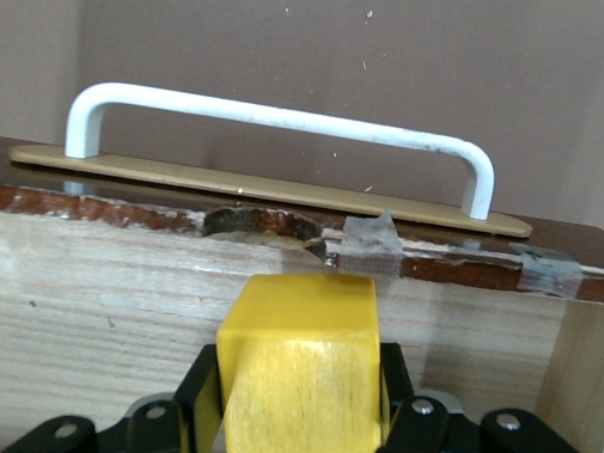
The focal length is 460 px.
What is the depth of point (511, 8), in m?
0.305
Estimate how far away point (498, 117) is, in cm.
32.5
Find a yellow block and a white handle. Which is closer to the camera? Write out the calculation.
Yellow block: pixel (300, 374), depth ≈ 13.8 cm
White handle: pixel (282, 123), depth ≈ 17.3 cm
Compare the depths: 13.8 < 17.3
Answer: yellow block
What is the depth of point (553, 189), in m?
0.340
